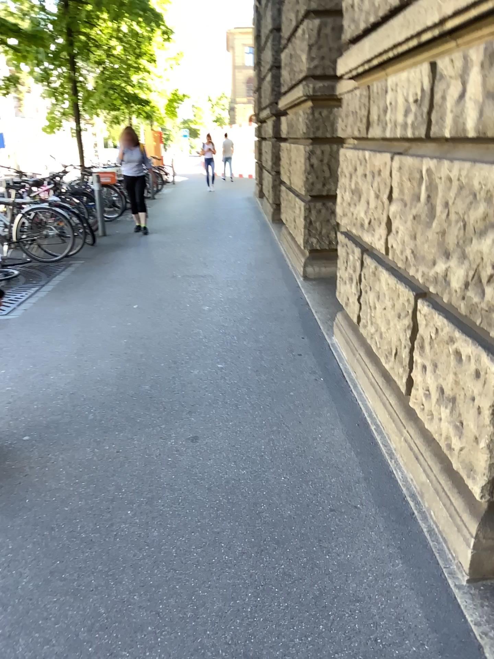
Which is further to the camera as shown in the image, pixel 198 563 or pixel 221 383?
pixel 221 383

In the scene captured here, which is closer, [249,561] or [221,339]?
[249,561]

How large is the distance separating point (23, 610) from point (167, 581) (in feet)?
1.47

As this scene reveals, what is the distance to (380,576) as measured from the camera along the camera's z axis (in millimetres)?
1768

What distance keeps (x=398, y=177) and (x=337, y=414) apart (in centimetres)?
121

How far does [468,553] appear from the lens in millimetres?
1694

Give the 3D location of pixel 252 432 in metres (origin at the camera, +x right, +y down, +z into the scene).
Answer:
(0.02, 0.51, 2.67)

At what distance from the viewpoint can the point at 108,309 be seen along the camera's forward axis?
4.72 metres

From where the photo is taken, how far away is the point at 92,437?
2.68 metres

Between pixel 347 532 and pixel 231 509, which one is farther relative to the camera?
pixel 231 509

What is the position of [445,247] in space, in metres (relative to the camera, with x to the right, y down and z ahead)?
(0.64, -0.26, 1.77)

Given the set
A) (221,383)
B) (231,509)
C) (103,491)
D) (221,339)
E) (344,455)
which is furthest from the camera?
(221,339)

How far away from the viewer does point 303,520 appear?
2047 millimetres

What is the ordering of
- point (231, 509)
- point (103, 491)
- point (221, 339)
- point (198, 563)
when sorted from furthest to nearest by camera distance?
point (221, 339), point (103, 491), point (231, 509), point (198, 563)

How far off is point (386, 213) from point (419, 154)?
1.07 ft

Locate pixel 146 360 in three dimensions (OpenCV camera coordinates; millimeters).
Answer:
(-666, 215, 3602)

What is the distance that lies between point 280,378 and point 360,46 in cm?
180

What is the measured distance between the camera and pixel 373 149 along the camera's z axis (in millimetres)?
2611

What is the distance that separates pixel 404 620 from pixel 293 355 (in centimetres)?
208

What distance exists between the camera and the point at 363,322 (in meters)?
2.99

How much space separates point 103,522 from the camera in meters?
2.09

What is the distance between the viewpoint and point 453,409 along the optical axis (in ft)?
5.76

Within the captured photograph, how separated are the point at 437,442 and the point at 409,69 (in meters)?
1.38
